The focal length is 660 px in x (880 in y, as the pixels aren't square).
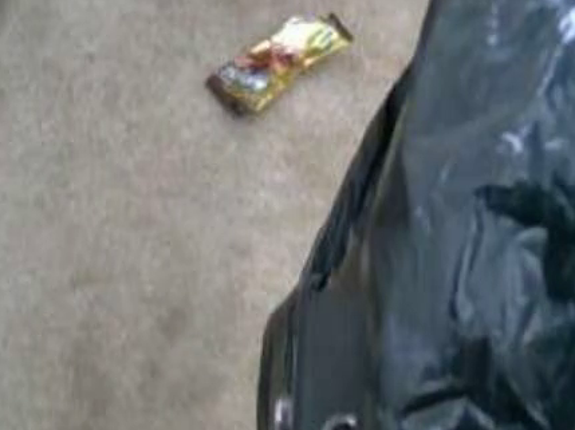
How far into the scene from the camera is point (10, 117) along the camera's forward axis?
71.3 cm

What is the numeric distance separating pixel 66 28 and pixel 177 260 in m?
0.258

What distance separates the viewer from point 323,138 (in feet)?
2.800

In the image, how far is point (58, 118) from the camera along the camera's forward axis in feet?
2.405

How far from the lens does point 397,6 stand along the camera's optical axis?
1.037 meters

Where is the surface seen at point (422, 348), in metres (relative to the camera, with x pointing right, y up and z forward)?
(0.016, -0.011, 0.074)

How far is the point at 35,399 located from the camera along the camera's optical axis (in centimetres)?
59.1

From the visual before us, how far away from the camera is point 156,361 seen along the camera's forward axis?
645mm

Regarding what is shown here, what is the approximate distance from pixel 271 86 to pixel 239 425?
34.3cm

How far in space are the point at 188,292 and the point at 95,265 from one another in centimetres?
9.3

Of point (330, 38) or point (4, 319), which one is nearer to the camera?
point (4, 319)

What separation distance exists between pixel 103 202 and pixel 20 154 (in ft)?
0.293

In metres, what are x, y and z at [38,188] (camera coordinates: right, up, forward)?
(-0.250, 0.019, 0.687)

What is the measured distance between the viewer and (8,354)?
0.602 meters

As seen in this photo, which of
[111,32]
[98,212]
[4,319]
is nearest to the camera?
[4,319]

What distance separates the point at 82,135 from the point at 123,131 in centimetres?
4.5

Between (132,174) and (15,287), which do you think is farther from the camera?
(132,174)

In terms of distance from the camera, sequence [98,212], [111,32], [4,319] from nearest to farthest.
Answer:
[4,319]
[98,212]
[111,32]

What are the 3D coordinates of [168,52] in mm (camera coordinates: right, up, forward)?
(-143, 148, 830)

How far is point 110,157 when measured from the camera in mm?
733

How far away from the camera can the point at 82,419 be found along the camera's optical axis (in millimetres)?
597

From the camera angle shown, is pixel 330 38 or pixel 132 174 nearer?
pixel 132 174

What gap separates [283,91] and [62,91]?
0.885 ft
